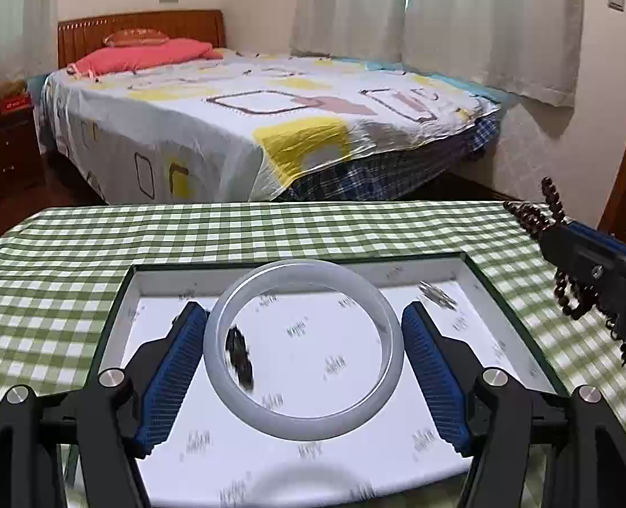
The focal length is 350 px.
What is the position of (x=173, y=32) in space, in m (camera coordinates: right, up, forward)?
(-1.039, 1.623, 2.065)

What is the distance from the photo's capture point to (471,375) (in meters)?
0.08

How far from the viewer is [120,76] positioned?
130.4 cm

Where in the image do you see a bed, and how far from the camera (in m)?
(261, 121), 0.574 m

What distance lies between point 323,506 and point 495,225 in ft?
1.55

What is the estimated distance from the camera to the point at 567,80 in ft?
3.64

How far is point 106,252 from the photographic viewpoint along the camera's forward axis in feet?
1.25

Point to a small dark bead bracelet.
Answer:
(239, 356)

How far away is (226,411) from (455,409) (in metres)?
0.19

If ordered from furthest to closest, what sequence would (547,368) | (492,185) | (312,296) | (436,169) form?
(492,185), (436,169), (312,296), (547,368)

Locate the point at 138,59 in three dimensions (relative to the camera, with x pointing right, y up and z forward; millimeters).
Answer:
(-982, 1071, 1565)

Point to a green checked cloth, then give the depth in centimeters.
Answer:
[22, 285], 28.8 centimeters

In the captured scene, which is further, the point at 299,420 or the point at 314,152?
the point at 314,152

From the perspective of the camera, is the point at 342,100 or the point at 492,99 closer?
the point at 342,100

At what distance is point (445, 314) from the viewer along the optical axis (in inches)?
12.29

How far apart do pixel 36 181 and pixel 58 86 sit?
584mm

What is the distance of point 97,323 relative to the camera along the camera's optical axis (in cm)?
27.1

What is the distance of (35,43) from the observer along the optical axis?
4.268 ft

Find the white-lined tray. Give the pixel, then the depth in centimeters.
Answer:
[499, 302], 28.4 centimeters

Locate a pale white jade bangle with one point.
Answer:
[385, 319]

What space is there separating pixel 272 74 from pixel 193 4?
1742mm

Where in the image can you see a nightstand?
(5, 155)

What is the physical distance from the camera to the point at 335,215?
0.49 metres
